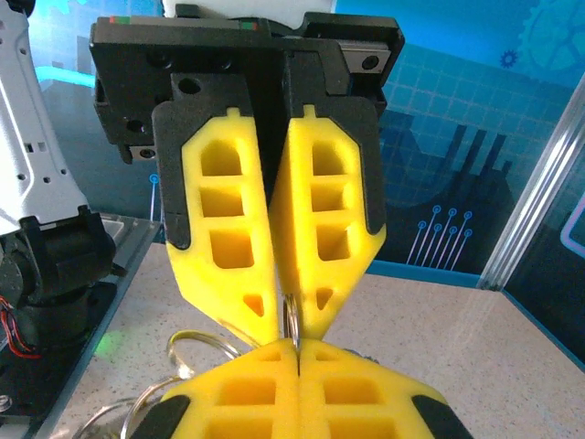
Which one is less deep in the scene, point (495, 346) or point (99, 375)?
point (99, 375)

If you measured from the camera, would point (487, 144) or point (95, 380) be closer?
point (95, 380)

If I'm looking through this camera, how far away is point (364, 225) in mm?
99 millimeters

